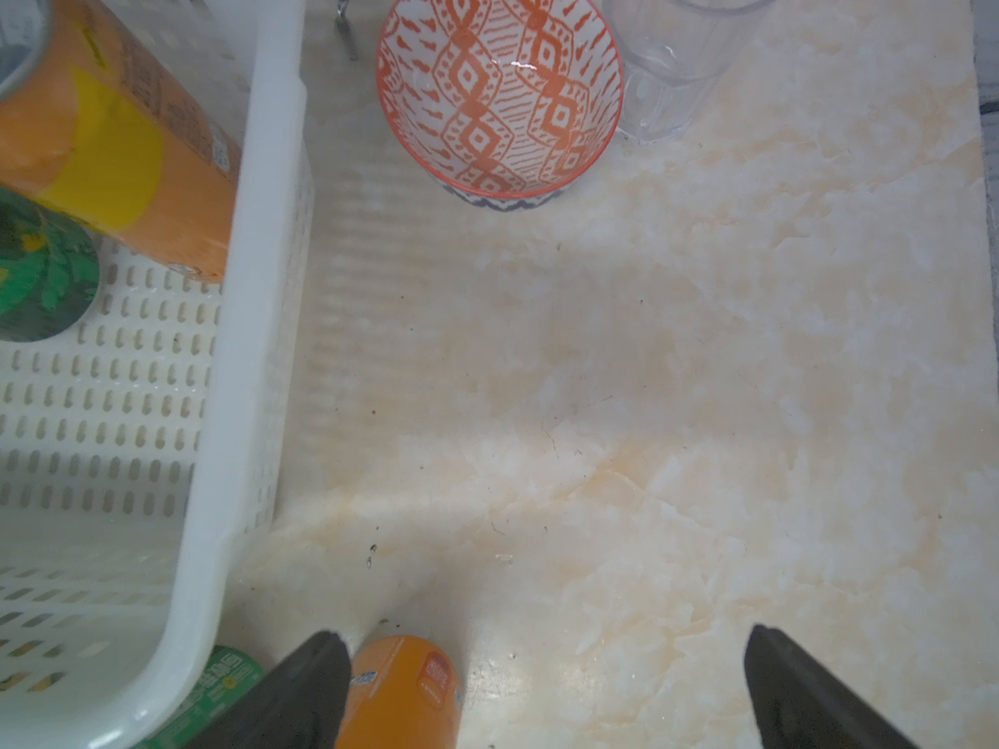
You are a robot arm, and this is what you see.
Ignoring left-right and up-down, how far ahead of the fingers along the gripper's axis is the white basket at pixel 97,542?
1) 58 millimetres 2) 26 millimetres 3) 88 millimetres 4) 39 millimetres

3)

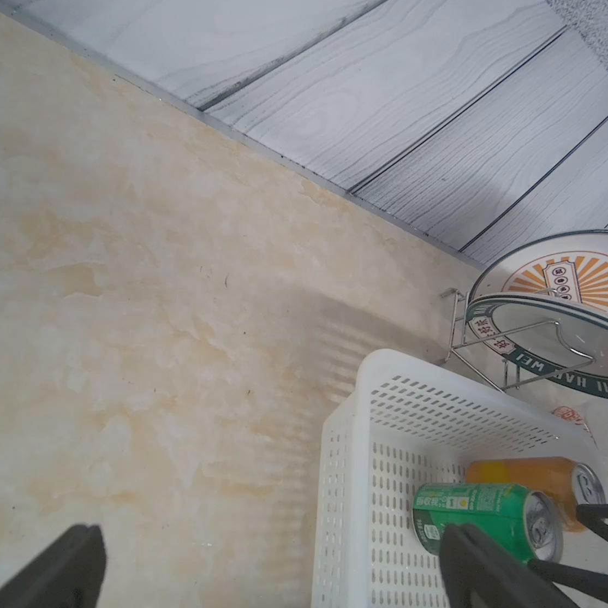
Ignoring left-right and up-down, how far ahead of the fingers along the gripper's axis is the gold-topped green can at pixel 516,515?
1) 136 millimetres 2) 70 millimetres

1)

